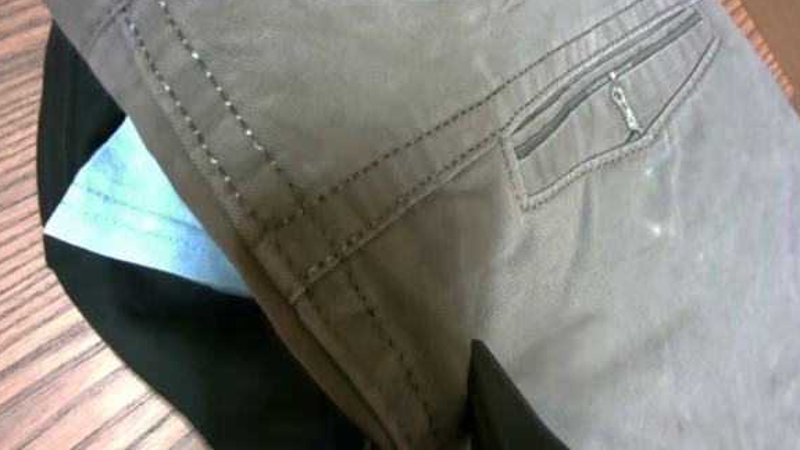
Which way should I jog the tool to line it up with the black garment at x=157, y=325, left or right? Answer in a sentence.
With the gripper as reference, the black garment at x=157, y=325 sits to the left.
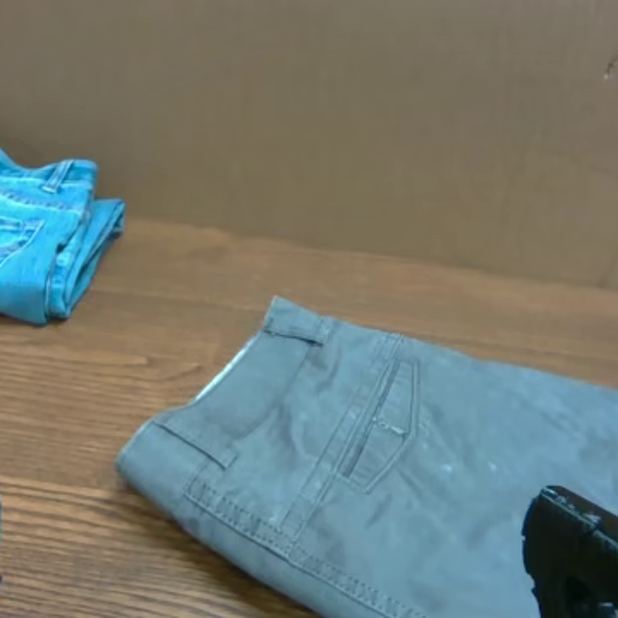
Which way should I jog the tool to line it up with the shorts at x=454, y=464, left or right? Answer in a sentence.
With the gripper as reference, the shorts at x=454, y=464 sits to the right.
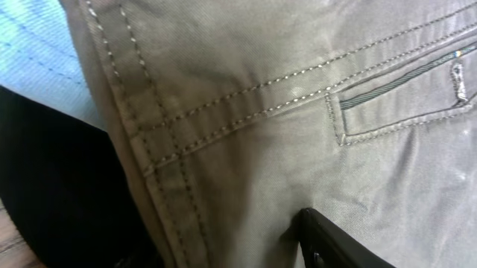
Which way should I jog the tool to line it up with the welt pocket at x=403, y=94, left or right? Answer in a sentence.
With the gripper as reference, the welt pocket at x=403, y=94 sits to the right.
